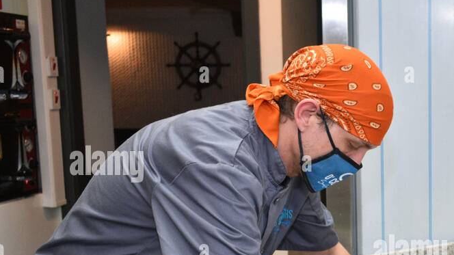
The 3D distance between the blue face mask at pixel column 327, row 165 and the short sleeve at pixel column 212, row 238 comes to 1 ft.
The camera sees the short sleeve at pixel column 212, row 238 at a depth of 7 ft.
